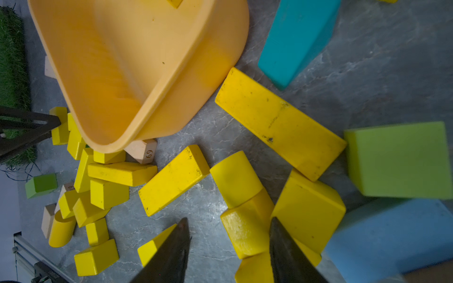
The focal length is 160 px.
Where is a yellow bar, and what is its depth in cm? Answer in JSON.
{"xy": [245, 232], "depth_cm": 10.5}
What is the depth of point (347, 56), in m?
0.101
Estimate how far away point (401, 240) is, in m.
0.082
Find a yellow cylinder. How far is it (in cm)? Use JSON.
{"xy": [235, 178], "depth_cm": 11.1}
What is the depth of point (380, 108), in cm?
9.5
